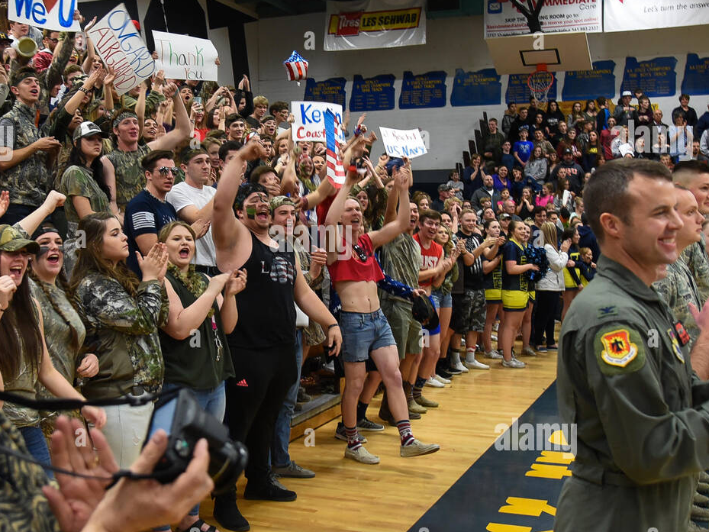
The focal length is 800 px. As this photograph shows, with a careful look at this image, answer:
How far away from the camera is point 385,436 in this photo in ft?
20.9

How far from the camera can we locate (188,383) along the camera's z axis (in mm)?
4023

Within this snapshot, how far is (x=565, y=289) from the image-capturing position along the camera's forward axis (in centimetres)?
1102

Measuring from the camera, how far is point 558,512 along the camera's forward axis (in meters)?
2.27

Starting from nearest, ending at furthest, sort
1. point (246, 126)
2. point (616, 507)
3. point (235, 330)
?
point (616, 507), point (235, 330), point (246, 126)

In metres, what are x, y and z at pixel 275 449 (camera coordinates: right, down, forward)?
(-0.52, 1.21, 5.25)

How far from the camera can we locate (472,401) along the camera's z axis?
7558 mm

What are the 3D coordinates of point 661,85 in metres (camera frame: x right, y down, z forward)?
(6.97, -4.10, 18.67)

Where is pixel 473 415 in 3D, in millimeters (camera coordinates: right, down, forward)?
(1029, 1299, 6982)

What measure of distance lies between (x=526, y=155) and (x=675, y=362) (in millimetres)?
14356

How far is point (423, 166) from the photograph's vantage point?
812 inches

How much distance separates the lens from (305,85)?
21.0 meters

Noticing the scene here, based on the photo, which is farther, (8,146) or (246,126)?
(246,126)

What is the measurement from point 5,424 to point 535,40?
1574 cm

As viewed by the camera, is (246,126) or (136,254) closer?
(136,254)

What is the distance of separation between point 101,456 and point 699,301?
406 cm

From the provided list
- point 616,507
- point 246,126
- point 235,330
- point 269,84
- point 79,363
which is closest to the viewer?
point 616,507

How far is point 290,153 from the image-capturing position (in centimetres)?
674

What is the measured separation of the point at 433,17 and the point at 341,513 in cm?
1784

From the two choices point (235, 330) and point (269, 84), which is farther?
point (269, 84)

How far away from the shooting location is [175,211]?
5.28m

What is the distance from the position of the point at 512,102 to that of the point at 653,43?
335 cm

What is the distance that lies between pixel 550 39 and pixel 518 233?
25.5 ft
